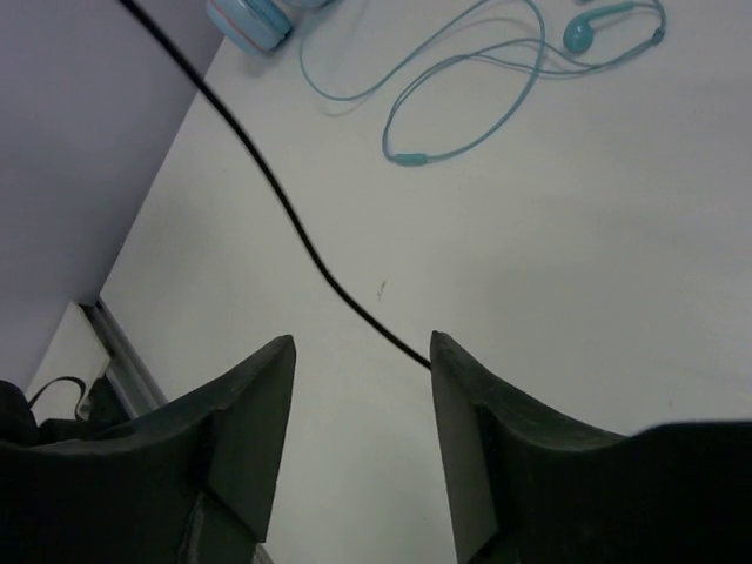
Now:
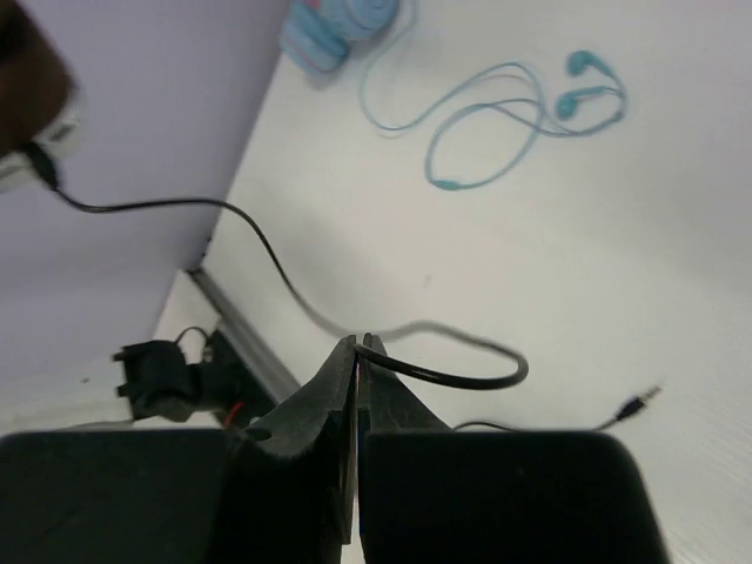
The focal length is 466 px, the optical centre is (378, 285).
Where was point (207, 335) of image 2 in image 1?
[87, 386]
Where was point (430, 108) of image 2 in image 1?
[391, 73]
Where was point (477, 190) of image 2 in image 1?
[455, 161]
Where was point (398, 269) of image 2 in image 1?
[342, 276]
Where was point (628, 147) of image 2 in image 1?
[680, 72]
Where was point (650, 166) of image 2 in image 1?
[721, 90]
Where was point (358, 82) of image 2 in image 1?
[303, 61]
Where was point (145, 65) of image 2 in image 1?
[41, 39]
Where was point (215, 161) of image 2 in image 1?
[130, 171]
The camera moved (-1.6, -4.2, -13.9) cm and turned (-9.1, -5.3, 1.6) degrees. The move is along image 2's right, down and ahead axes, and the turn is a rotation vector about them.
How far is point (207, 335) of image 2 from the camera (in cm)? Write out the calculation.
Same point in image 1: (87, 386)
Lens distortion: small
Corrected for the turn = (87, 386) rotated by (9.1, 5.3, -1.6) degrees = (151, 314)
Parallax in x = 151 - 207 = -56 px
Pixels from centre = 151 - 378 = -227 px
Depth = (focal length · move right - pixels from centre · move ahead) / parallax = (466 · (-1.6) - (-227) · (-13.9)) / (-56) = (-745.6 - 3155.3) / (-56) = -3900.9 / (-56) = 69.7 cm
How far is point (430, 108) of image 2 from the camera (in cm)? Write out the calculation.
Same point in image 1: (391, 73)
Lens distortion: small
Corrected for the turn = (391, 73) rotated by (9.1, 5.3, -1.6) degrees = (430, -27)
Parallax in y = -27 - 108 = -135 px
Pixels from centre = -27 - 285 = -312 px
Depth = (focal length · move down - pixels from centre · move ahead) / parallax = (466 · (-4.2) - (-312) · (-13.9)) / (-135) = (-1957.2 - 4336.8) / (-135) = -6294 / (-135) = 46.6 cm
